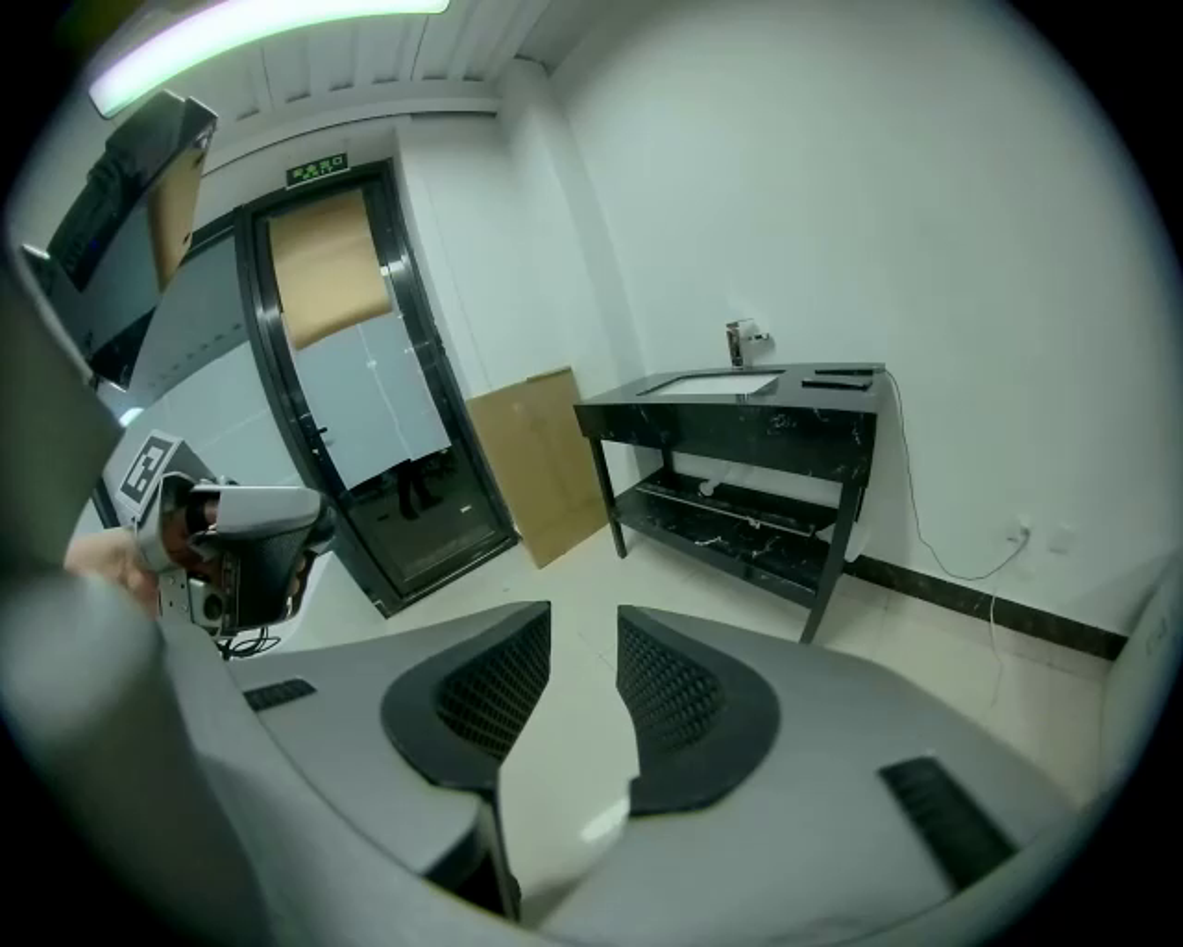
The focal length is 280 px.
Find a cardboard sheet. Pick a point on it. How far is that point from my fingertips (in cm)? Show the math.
Where the fingertips would meet: at (568, 599), depth ≈ 10.7 cm
Cardboard sheet: at (527, 430), depth ≈ 141.5 cm
Forward = object depth - fingertip depth = 141.5 - 10.7 = 130.8 cm
Right of the fingertips ≈ -29.4 cm
Down from the fingertips ≈ -25.1 cm
Straight-line distance = sqrt(forward^2 + right^2 + down^2) = sqrt(130.8^2 + (-29.4)^2 + (-25.1)^2) = 136.4 cm
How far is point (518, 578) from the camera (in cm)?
153.2
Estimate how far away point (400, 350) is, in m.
1.30
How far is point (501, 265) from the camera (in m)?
1.19
